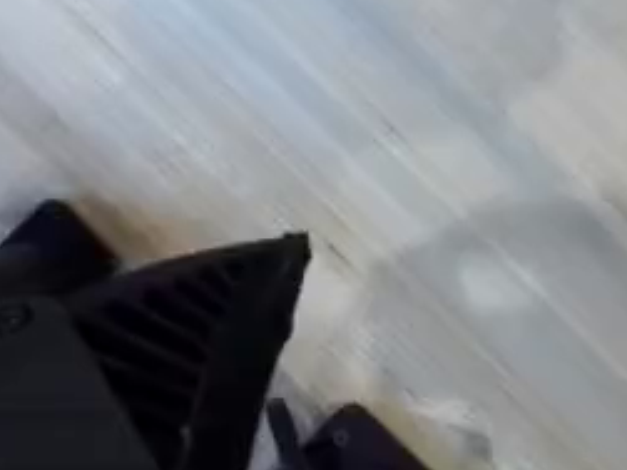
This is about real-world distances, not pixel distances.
| the spot at pixel (595,113) to the spot at pixel (369,41) straight line | 113 millimeters |
| true distance the spot at pixel (516,448) to the spot at pixel (456,361) | 52 millimeters |
| lens-to-spot at pixel (369,41) distance | 433 millimeters |
| the spot at pixel (389,145) depth | 437 millimeters |
| the spot at pixel (516,448) depth value | 439 millimeters |
| the spot at pixel (389,133) depth | 436 millimeters |
